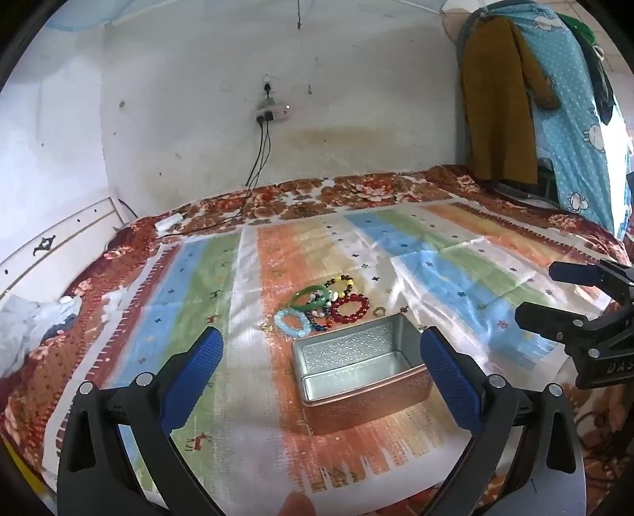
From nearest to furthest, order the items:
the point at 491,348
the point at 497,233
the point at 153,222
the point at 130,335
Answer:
the point at 491,348 < the point at 130,335 < the point at 497,233 < the point at 153,222

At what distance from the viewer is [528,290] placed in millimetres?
372

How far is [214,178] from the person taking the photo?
3.533 feet

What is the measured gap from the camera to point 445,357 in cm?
8.3

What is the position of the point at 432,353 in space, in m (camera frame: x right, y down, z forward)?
(0.049, 0.040, 0.094)

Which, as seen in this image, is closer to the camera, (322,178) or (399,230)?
(399,230)

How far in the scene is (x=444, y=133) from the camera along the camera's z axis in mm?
1195

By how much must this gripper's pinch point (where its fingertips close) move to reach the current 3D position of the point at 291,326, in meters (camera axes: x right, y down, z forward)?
(-0.048, 0.070, 0.258)

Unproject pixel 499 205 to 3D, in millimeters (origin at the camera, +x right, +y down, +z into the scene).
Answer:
(834, -268, 896)

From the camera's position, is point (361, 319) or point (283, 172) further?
point (283, 172)

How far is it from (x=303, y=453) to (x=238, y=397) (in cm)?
11.2

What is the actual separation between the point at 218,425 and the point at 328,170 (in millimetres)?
1180

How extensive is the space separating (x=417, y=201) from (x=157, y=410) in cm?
113.8

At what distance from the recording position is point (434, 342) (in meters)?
0.094

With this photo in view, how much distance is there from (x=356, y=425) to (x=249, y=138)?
3.885 ft

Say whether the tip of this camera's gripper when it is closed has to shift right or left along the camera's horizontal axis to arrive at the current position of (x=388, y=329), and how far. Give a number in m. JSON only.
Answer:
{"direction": "right", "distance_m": 0.083}

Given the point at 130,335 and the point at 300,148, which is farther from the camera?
the point at 300,148

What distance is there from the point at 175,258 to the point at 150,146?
75.1 cm

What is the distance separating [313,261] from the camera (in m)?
0.587

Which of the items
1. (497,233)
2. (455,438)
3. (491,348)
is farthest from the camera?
(497,233)

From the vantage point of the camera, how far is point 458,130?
119.4 cm

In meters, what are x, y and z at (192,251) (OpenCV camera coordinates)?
(-0.424, -0.035, 0.722)

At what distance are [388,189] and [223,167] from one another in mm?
805

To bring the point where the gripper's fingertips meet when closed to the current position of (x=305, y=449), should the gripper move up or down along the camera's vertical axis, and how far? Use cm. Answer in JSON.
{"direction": "down", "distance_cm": 15.6}

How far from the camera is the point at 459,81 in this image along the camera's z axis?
1.037m

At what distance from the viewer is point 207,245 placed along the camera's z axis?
75.3 cm

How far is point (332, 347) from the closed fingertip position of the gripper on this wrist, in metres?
0.165
